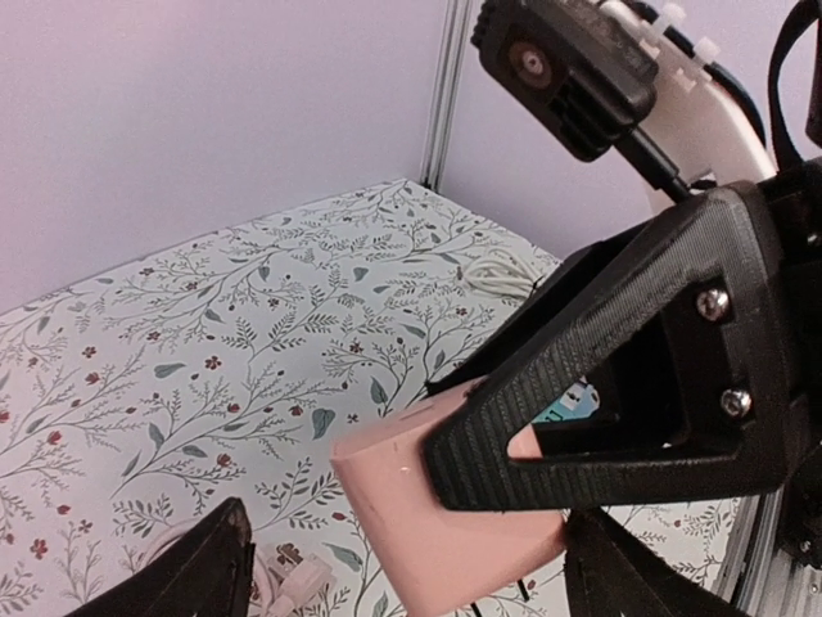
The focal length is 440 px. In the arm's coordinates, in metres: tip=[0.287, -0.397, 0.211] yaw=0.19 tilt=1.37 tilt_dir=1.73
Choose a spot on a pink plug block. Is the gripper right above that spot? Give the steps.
Pink plug block: at (443, 558)
Where the gripper would land: (408, 529)
Gap right in the image ≈ 0.006 m
Gap up in the image ≈ -0.011 m
Image right, in the arm's axes = (cos(yaw), sin(yaw)) = (cos(0.19), sin(0.19)) = (0.982, 0.189)
Image up, in the arm's axes = (-sin(yaw), cos(yaw)) = (-0.189, 0.982)
Move = gap right × image right + gap up × image up = 0.006 × (0.982, 0.189) + (-0.011) × (-0.189, 0.982) = (0.008, -0.010) m
Target = tip + move = (0.287, -0.397) + (0.008, -0.010) = (0.295, -0.407) m
Length of the move = √(0.008² + (-0.010)²) = 0.013 m
Lined up (within 0.02 m)? 0.013 < 0.02, so yes
